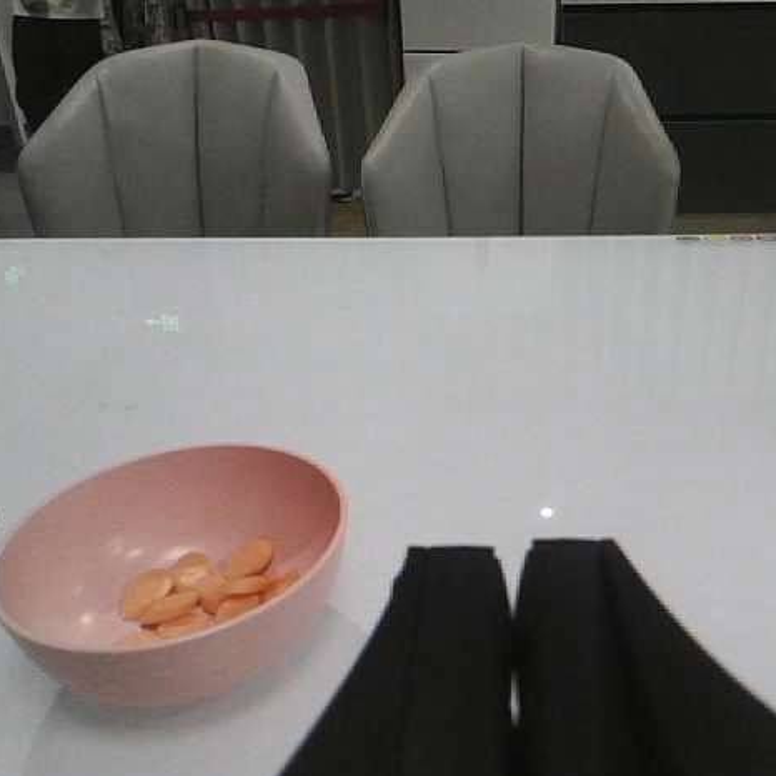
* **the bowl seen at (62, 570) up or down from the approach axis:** down
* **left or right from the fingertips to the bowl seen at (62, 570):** left
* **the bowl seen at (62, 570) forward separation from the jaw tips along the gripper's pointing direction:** 18.2 centimetres
